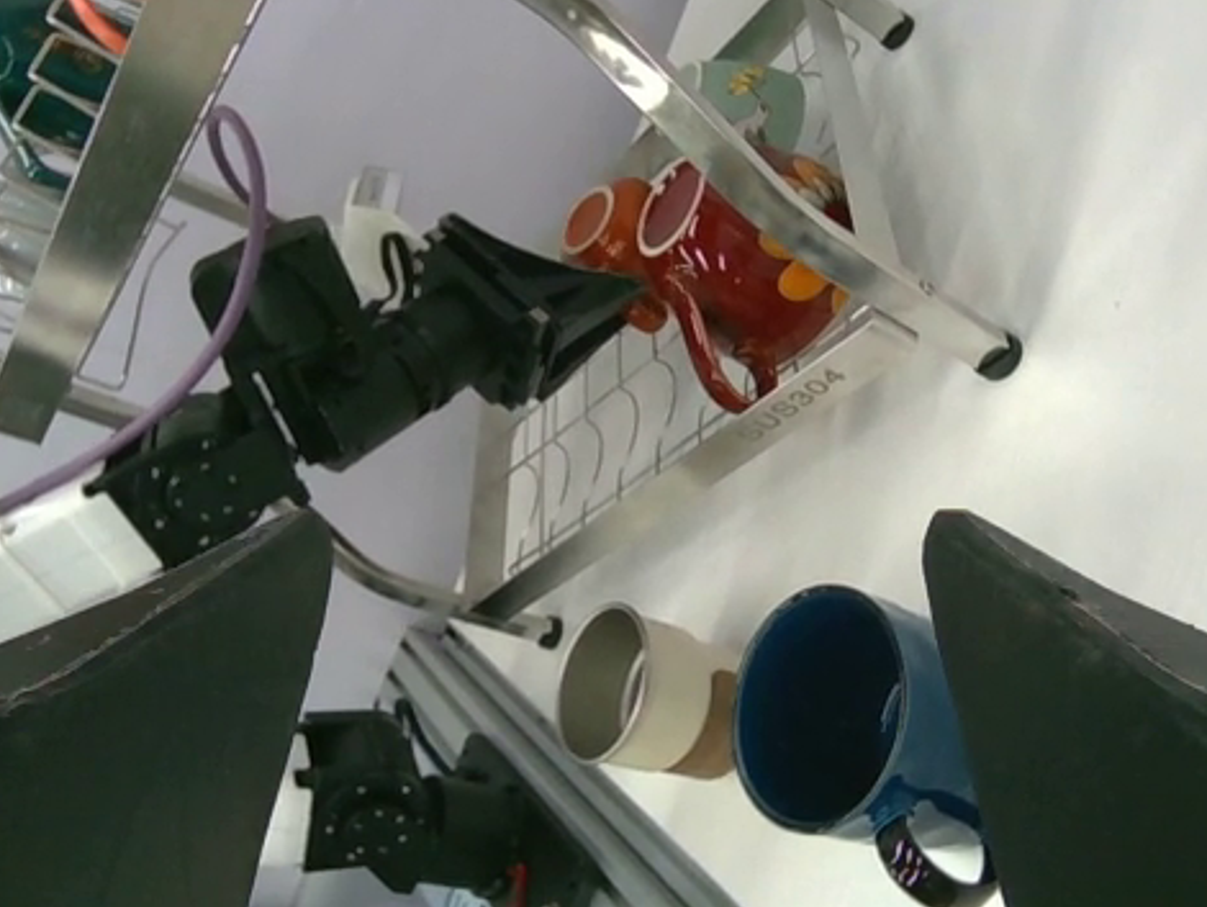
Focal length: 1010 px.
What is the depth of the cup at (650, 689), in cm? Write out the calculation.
True size: about 6.7 cm
Opposite edges: (639, 767), (660, 622)
Size in pixels = sqrt((660 - 639)^2 + (767 - 622)^2) = 147 px
Depth = focal length * true size / size in pixels = 1010 * 6.7 / 147 = 46.0 cm
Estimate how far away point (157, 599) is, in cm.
10.4
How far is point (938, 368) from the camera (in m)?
0.497
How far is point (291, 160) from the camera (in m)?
0.822
